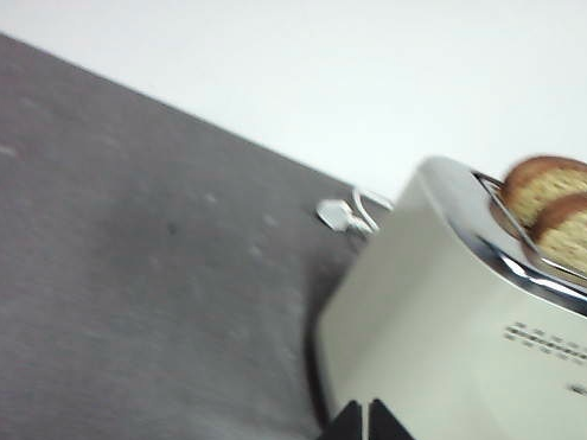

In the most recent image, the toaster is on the right.
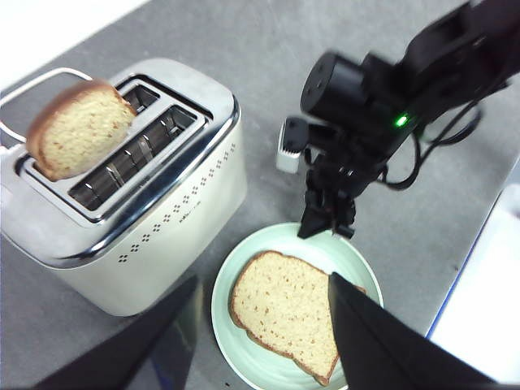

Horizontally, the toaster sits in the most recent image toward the left.
